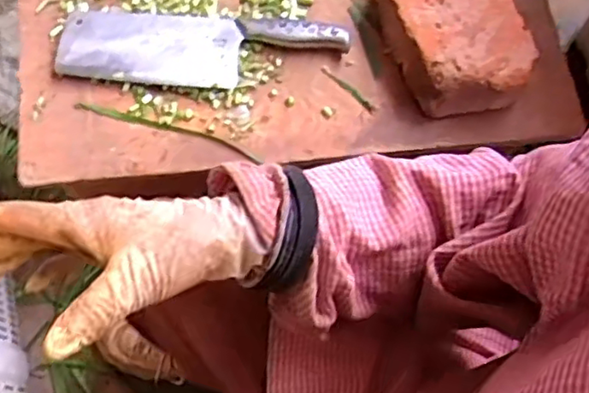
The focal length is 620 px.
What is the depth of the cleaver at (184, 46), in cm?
66.6
